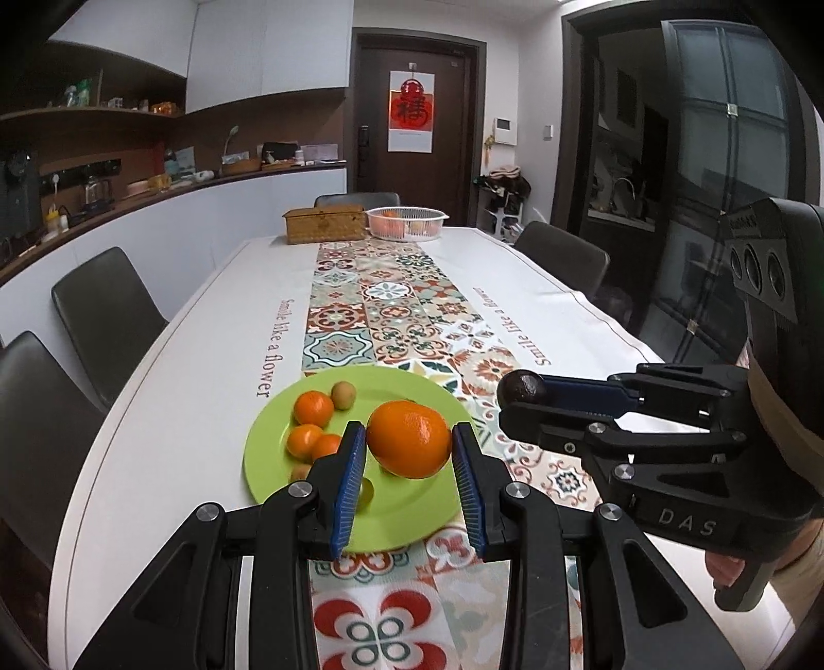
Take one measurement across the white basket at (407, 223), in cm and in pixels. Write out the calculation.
Real size ~ 23.7 cm
Opposite edges: (368, 224), (443, 224)
Apparent size = 443 - 368 = 75 px
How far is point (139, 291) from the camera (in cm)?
77.0
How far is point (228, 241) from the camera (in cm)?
167.1
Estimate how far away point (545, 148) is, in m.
1.639
